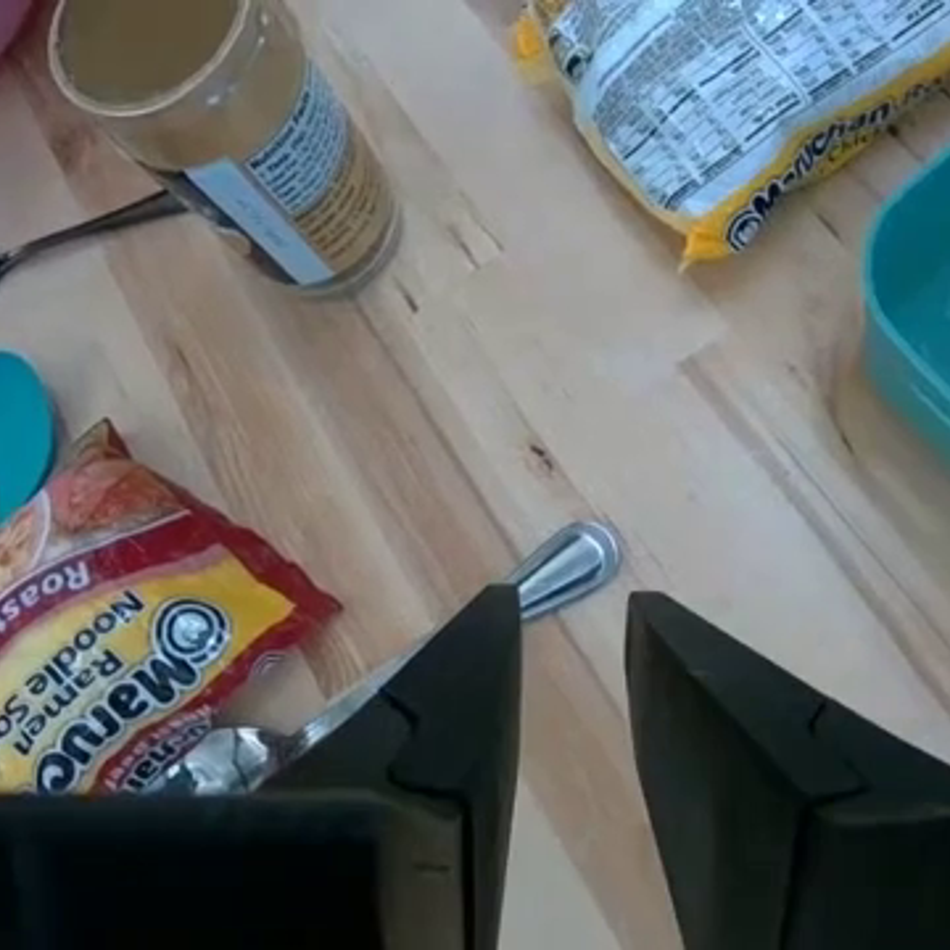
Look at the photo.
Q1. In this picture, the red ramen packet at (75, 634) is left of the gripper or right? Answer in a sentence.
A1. The lateral correction needed for the red ramen packet at (75, 634) is to the left.

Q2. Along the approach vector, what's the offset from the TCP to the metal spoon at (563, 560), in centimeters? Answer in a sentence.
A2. The forward offset of the metal spoon at (563, 560) from the gripper's fingertips along the gripper's axis is 14.5 centimeters.

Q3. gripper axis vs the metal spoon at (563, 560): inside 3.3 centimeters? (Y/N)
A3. N.

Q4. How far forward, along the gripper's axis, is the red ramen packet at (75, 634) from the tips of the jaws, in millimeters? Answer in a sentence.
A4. In the gripper's forward direction, the gap from the tips to the red ramen packet at (75, 634) measures 126 millimeters.

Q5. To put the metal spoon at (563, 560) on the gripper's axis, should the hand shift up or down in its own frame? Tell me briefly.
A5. Move the gripper down.

